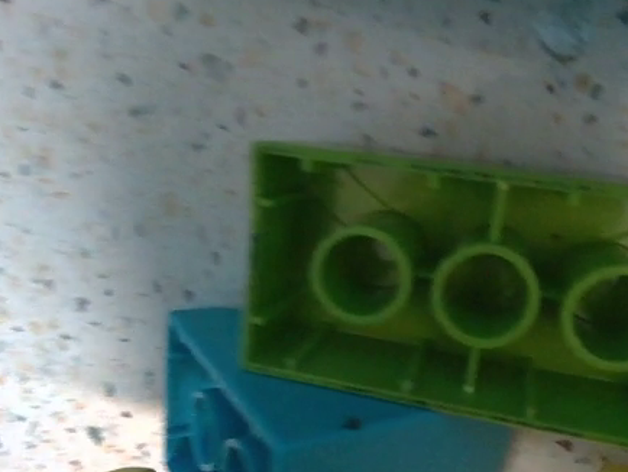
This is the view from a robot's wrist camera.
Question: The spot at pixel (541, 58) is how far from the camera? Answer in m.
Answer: 0.082 m.

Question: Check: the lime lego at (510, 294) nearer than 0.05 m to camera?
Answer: No.

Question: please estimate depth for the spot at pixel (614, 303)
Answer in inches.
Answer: 3.0 in.

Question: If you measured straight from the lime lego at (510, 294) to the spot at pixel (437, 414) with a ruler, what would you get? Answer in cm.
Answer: 2.1 cm.

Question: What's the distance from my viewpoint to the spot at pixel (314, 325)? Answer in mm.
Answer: 89 mm.

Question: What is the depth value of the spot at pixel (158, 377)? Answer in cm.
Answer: 11.3 cm.

